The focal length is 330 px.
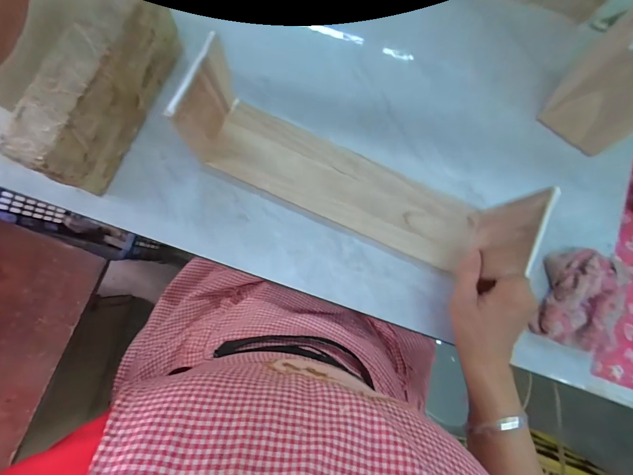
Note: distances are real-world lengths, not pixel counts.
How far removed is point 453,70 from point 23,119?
463 mm

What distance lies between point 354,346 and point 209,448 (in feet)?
0.86

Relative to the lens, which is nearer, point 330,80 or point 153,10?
point 153,10

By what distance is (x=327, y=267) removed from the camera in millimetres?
388

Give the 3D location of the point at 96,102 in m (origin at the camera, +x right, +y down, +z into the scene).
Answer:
(-0.200, -0.123, 0.302)

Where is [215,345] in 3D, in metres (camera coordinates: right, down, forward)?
(-0.106, 0.113, 0.348)

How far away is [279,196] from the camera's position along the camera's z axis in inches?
15.33

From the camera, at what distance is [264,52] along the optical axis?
40.7 centimetres

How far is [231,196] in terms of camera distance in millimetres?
389

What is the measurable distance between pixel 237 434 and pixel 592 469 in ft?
3.59

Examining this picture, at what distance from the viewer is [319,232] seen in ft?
1.28

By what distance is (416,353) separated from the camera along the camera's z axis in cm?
46.2

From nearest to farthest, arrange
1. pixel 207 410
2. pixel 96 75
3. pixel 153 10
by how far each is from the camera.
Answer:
1. pixel 207 410
2. pixel 96 75
3. pixel 153 10

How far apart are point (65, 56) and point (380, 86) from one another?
32.7cm

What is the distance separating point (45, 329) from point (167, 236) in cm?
39.3

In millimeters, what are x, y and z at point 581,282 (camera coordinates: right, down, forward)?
(302, 51, 379)

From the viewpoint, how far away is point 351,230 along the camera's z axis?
1.291 ft

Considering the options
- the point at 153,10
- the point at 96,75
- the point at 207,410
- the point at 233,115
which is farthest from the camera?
the point at 233,115

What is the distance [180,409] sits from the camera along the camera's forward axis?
0.556 ft

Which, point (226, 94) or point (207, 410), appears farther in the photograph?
point (226, 94)

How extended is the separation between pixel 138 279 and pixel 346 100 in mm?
929

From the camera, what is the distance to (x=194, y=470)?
0.14 m
